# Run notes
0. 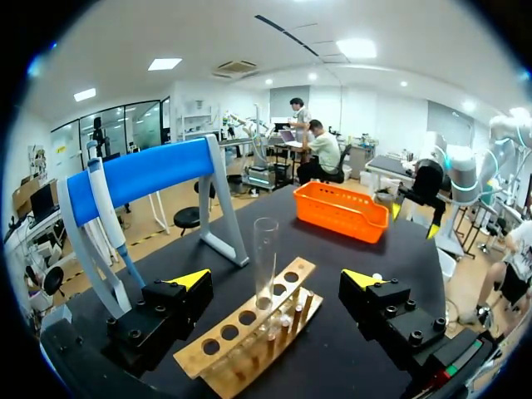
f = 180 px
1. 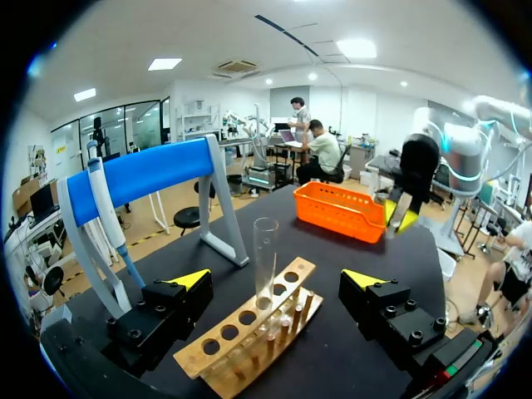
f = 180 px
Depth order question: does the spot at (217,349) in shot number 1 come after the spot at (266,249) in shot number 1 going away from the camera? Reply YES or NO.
YES
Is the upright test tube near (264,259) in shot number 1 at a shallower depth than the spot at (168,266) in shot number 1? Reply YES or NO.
YES
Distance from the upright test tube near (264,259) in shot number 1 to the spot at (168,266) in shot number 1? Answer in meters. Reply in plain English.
Approximately 0.33 meters.
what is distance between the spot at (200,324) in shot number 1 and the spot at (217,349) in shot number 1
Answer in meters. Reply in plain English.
Best guess: 0.06 meters.
